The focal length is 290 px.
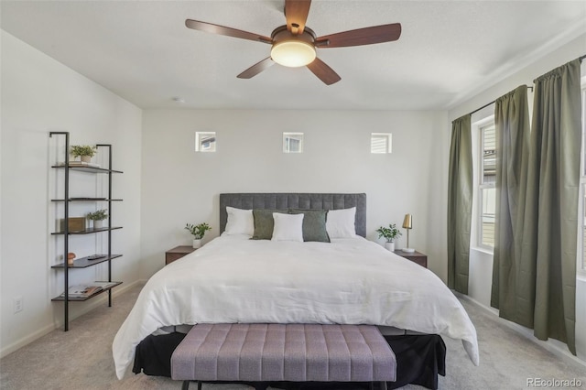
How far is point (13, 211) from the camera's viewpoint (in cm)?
238

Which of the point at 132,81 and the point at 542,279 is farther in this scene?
the point at 132,81

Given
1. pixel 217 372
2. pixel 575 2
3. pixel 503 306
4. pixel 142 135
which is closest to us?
pixel 217 372

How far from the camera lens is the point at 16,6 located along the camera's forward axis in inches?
78.6

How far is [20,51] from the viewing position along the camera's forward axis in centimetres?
242

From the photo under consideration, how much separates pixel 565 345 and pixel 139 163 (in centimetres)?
517

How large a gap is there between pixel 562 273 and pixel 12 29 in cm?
471

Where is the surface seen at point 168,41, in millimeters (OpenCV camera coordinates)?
(-1037, -1282, 2387)

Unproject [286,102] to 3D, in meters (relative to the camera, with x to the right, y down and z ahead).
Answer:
(-0.10, -1.28, 3.96)

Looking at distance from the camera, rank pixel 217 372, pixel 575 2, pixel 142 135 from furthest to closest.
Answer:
pixel 142 135 → pixel 575 2 → pixel 217 372

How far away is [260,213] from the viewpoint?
149 inches

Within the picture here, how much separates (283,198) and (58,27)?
2.92 meters

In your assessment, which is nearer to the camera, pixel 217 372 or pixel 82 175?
pixel 217 372

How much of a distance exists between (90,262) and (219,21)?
2645 millimetres

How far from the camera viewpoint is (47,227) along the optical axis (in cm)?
268

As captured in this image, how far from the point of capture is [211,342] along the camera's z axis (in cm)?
163

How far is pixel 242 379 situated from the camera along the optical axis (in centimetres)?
152

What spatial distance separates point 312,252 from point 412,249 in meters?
2.03

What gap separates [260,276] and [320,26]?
1.90 m

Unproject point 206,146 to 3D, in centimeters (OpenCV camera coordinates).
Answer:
(-132, -75, 437)

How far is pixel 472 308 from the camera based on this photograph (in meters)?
3.37

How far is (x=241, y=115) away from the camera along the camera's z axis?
14.1ft
